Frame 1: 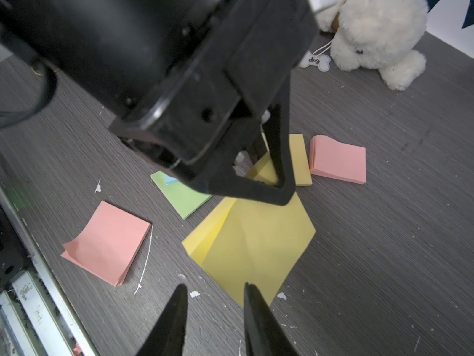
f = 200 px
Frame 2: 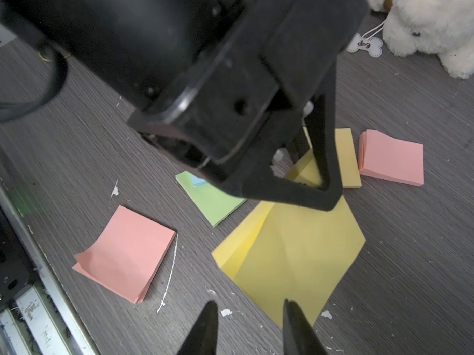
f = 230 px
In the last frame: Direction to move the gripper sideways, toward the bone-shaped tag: right.
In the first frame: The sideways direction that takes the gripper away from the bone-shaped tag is left.
